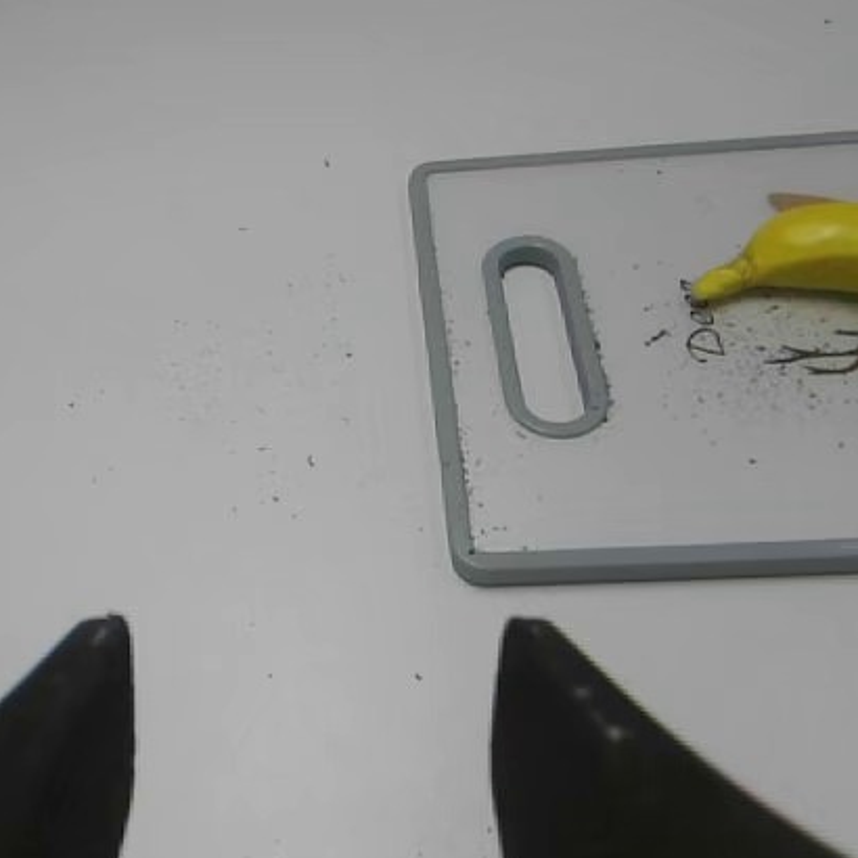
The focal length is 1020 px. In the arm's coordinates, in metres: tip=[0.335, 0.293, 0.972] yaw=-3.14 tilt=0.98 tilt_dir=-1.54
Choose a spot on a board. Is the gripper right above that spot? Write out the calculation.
Board: pixel (666, 497)
Where the gripper would land: below the picture
Offset right in the picture ≈ 0.123 m
Offset up in the picture ≈ 0.156 m
Picture right, in the arm's axes = (cos(yaw), sin(yaw)) = (cos(-3.14), sin(-3.14)) = (-1.000, -0.002)
Picture up, in the arm's axes = (-sin(yaw), cos(yaw)) = (0.002, -1.000)
Move = offset right × picture right + offset up × picture up = 0.123 × (-1.000, -0.002) + 0.156 × (0.002, -1.000) = (-0.123, -0.156) m
Goal = tip + move = (0.335, 0.293) + (-0.123, -0.156) = (0.212, 0.137) m
Length of the move = √((-0.123)² + (-0.156)²) = 0.199 m
Lined up (within 0.02 m)? 0.199 ≥ 0.02, so no
